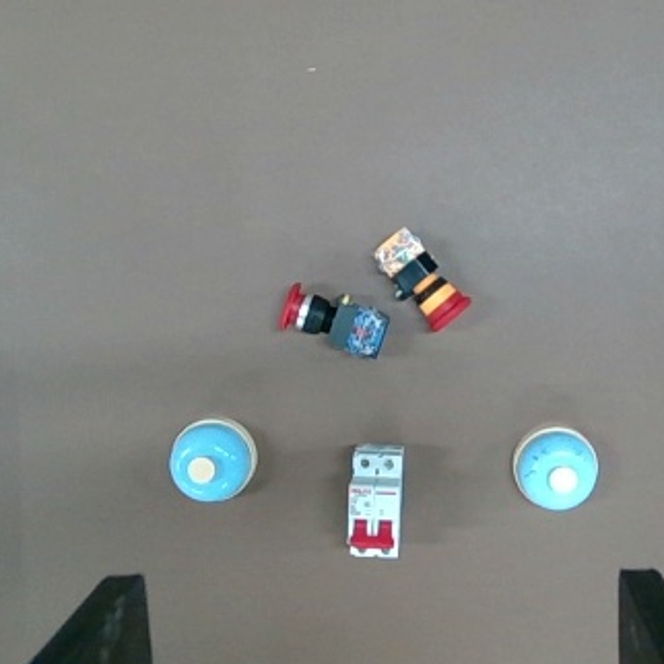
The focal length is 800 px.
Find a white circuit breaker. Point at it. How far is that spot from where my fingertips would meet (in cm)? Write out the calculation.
Where the fingertips would meet: pixel (383, 586), depth ≈ 16.4 cm
White circuit breaker: pixel (378, 462), depth ≈ 58.2 cm
Ahead = object depth − fingertip depth = 58.2 − 16.4 = 41.8 cm
Right of the fingertips ≈ -3.1 cm
Down from the fingertips ≈ 6.2 cm
Straight-line distance = √(ahead² + right² + down²) = √(41.8² + (-3.1)² + 6.2²) = 42.4 cm
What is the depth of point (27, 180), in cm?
61.3
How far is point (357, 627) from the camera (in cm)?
63.2
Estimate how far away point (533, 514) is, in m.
0.627
